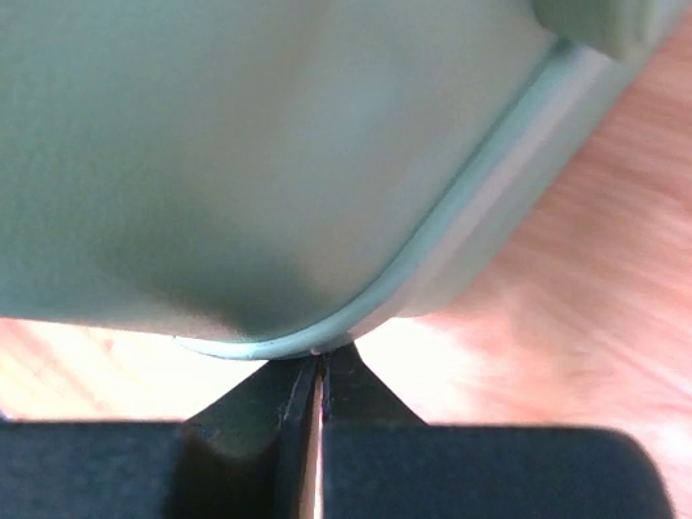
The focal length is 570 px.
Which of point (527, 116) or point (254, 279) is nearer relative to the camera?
point (254, 279)

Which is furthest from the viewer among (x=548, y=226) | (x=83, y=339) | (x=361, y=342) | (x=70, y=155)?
(x=83, y=339)

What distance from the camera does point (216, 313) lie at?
9.9 cm

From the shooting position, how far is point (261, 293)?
0.331 feet

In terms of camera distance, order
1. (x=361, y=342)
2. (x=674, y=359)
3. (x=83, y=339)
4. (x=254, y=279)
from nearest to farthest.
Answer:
1. (x=254, y=279)
2. (x=674, y=359)
3. (x=361, y=342)
4. (x=83, y=339)

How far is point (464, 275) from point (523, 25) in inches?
4.63

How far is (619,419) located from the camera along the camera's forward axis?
20.1 cm

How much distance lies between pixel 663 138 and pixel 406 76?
158mm

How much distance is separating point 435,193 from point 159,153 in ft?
0.20

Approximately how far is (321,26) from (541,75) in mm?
59

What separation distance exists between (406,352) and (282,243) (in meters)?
0.15

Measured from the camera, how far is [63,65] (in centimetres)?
6.1

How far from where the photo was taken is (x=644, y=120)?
0.21m

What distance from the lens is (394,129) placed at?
100 mm

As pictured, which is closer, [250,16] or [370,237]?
[250,16]

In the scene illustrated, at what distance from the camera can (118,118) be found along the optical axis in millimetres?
68

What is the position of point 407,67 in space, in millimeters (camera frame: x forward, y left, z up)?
(94, -10, 32)

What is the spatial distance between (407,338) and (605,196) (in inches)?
3.76

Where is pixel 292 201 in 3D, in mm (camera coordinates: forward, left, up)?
(93, 9, 10)

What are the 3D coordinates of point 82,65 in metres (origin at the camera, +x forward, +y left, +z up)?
(0.063, 0.030, 0.022)

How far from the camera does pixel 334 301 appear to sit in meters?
0.12

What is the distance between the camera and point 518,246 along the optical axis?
0.22 m
